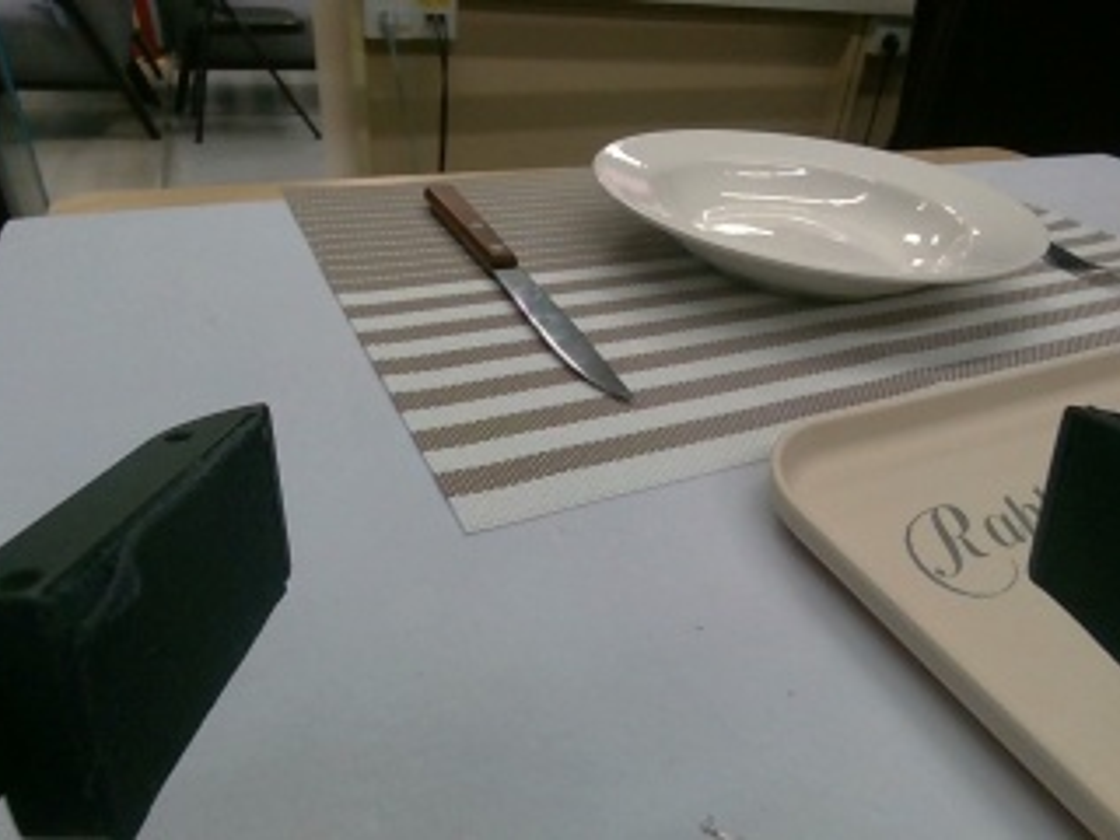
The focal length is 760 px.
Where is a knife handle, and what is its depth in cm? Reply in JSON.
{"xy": [449, 208], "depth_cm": 37.4}
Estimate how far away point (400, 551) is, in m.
0.192
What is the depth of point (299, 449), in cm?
22.2
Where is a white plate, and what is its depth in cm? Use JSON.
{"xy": [831, 218], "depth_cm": 41.2}
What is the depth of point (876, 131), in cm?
191.7
